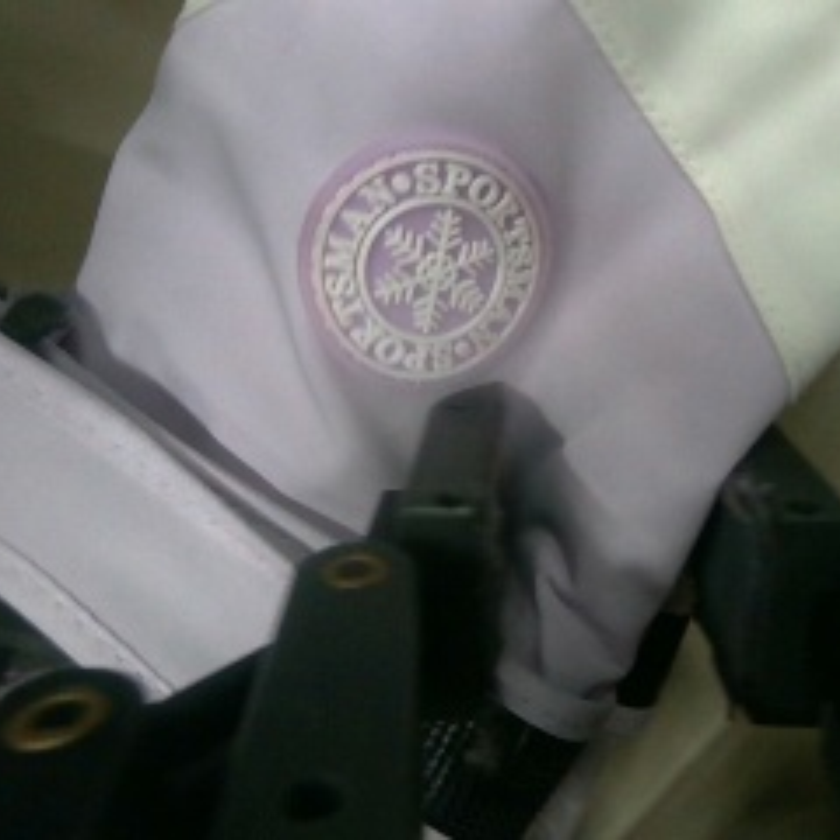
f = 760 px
Input: Distance of the snowflake badge located at (421, 239) from the lens?
Output: 8.3cm
Input: Could a parallel gripper set to 6cm close around the snowflake badge located at (421, 239)? Yes or no?
Output: yes
